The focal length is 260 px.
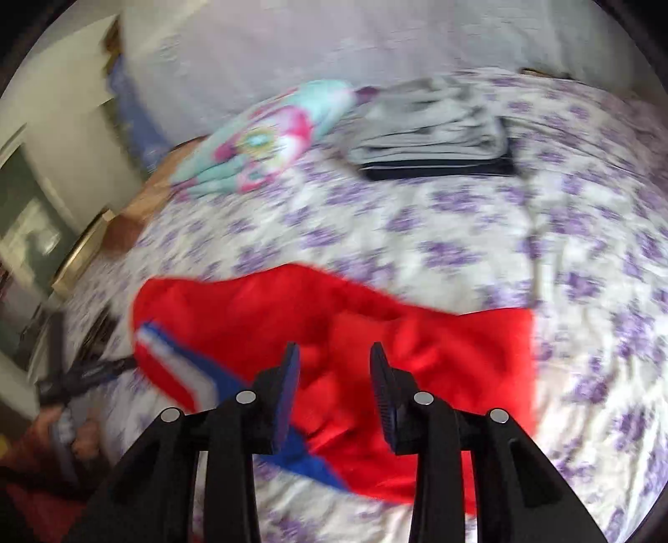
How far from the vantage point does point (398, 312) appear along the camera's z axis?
8.13 inches

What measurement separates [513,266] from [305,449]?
0.801 ft

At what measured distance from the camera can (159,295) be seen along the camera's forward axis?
0.941 feet

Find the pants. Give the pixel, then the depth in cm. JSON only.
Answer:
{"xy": [438, 334], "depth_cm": 16.9}

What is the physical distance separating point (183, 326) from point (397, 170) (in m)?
0.369

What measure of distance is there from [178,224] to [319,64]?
593mm

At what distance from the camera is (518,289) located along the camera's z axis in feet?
0.638

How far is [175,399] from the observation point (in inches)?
8.41

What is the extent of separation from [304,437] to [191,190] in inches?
26.24

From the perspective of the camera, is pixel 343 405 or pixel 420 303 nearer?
pixel 343 405

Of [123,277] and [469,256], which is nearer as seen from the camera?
[469,256]

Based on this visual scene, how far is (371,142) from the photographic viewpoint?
1.107 ft

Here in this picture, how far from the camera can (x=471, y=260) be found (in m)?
0.227

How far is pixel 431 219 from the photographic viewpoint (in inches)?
11.06

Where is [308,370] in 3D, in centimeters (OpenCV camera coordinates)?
(-2.2, 7.0, 20.3)

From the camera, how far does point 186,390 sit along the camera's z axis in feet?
0.703

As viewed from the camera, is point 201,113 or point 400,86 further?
point 201,113

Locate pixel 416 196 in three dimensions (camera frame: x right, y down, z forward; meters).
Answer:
(0.107, -0.116, 0.316)
